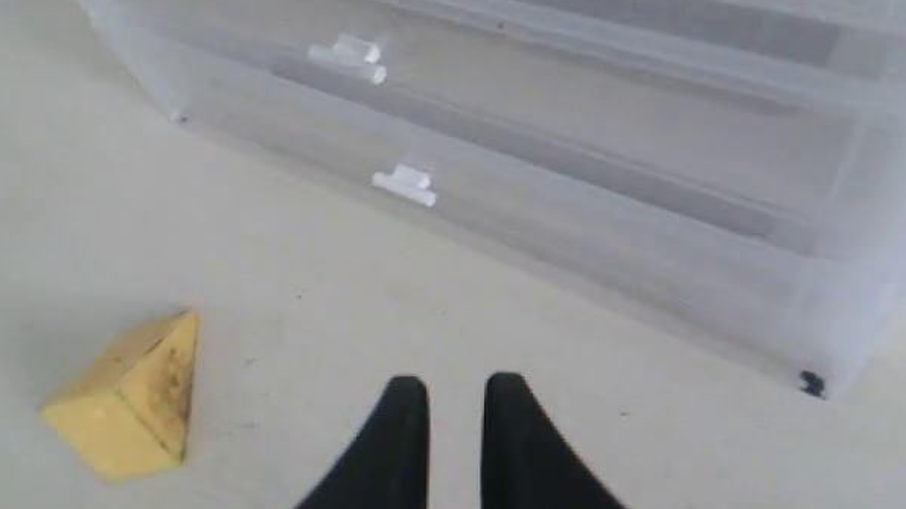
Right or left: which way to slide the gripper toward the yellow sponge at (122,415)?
Left, no doubt.
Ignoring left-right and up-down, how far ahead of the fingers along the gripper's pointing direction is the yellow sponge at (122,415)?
5.4 inches along the approach axis.
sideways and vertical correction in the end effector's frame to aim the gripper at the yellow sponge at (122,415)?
It's 4.8 inches to the left and 3.6 inches down.
